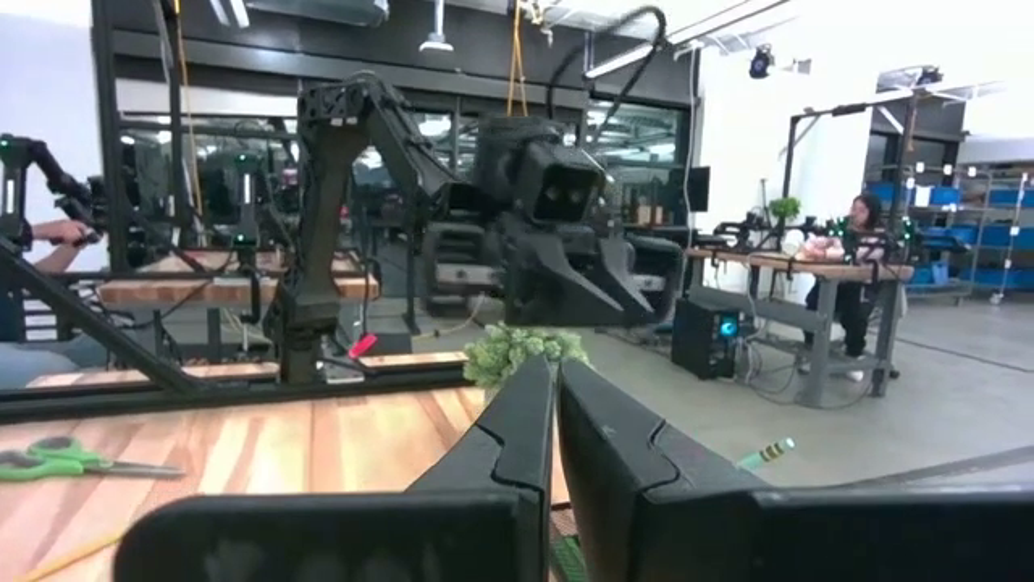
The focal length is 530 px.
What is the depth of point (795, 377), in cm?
349.3
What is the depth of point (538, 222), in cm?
36.2
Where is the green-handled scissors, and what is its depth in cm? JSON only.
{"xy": [55, 458], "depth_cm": 51.0}
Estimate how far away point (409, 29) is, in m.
4.64
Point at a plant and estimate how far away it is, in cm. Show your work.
Position in the image: (496, 354)
Edges: (466, 363), (573, 334)
Size in pixels = sqrt((573 - 466)^2 + (363 - 334)^2) = 111 px
Actual size: about 12.9 cm
Distance from the camera = focal length * actual size / size in pixels = 530 * 12.9 / 111 = 61.6 cm
